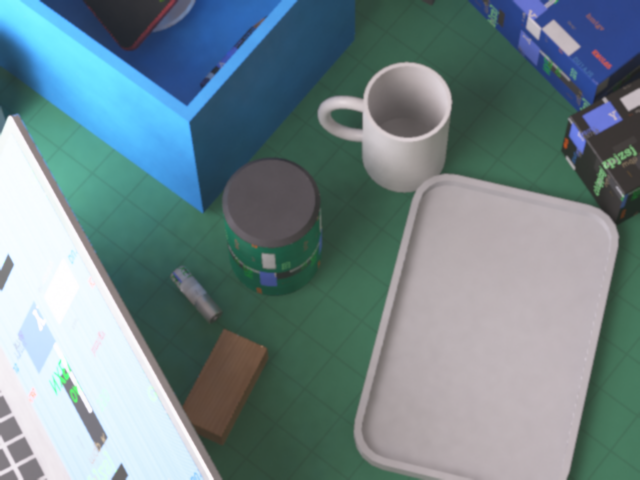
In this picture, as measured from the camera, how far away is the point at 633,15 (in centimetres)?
162.9

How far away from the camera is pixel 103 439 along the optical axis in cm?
147.3

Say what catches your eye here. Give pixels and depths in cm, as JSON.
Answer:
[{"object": "block", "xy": [224, 385], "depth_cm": 155.7}, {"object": "mug", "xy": [402, 114], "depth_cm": 165.9}]

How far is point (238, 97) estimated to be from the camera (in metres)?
1.540

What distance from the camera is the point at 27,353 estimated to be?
5.051ft

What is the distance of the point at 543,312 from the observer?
5.250 ft

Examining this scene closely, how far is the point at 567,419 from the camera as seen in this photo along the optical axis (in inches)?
61.67

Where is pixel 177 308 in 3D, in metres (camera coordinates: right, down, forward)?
(-0.113, 0.054, 1.607)

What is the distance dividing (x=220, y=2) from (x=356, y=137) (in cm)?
17.9

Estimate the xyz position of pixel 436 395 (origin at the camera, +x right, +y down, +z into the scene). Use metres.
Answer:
(0.090, 0.121, 1.575)

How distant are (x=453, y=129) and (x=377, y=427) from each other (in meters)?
0.264

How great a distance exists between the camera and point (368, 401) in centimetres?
157.4

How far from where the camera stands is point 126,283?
161.6 cm

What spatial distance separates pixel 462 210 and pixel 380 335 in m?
0.130

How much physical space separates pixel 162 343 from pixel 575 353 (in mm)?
324

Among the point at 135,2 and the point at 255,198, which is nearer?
the point at 255,198

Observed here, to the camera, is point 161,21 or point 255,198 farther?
point 161,21
